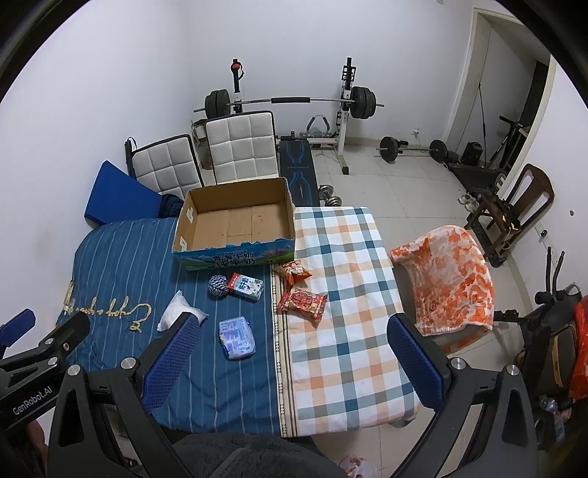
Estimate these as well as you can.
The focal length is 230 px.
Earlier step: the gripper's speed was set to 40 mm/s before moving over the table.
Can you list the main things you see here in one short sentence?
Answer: There is a table with striped and checked cloths holding an open box, a dark patterned ball, a white crumpled item and several small packages, with chairs, barbells and a backpack around it.
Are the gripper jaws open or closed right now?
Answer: They are open
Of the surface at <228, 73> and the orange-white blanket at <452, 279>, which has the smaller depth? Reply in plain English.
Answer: Closer: the orange-white blanket at <452, 279>
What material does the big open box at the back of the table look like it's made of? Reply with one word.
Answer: Cardboard
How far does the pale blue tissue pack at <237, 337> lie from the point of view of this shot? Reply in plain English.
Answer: Maybe 0.57 m.
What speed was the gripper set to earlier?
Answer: 40 mm/s
